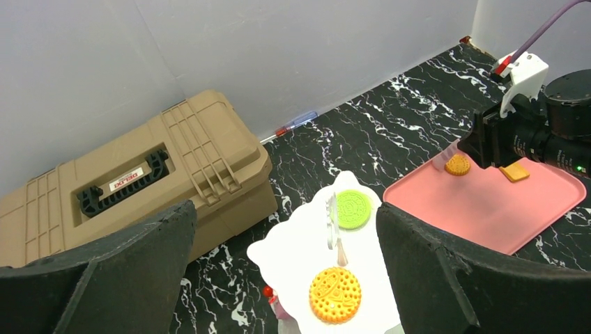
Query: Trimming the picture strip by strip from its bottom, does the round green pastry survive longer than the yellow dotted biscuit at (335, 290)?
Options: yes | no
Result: yes
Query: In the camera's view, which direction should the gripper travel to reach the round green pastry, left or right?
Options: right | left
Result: right
